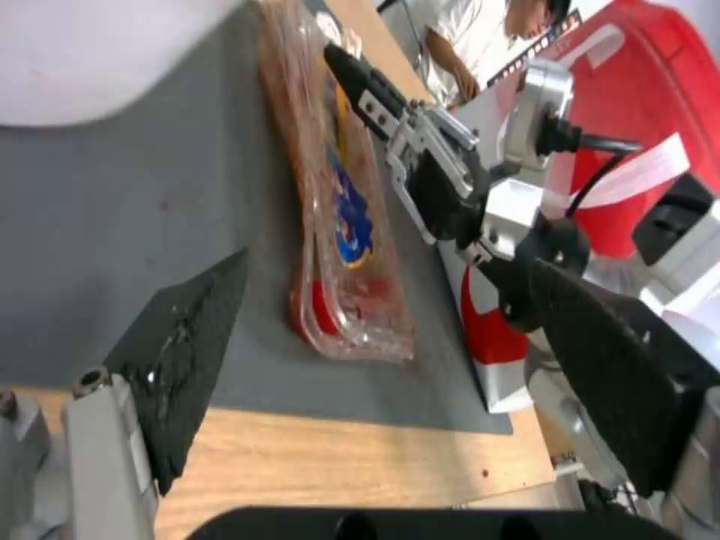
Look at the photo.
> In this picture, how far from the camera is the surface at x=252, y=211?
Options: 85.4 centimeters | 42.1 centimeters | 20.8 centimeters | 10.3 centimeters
20.8 centimeters
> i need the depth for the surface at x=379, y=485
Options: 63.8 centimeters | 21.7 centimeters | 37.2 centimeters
21.7 centimeters
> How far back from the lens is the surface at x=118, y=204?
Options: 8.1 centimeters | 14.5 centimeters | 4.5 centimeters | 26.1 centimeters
14.5 centimeters
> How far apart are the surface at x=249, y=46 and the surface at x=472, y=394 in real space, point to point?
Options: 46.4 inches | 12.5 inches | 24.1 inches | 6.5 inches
12.5 inches
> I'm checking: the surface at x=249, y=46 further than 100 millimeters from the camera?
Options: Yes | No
Yes
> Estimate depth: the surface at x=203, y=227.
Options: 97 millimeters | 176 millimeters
176 millimeters
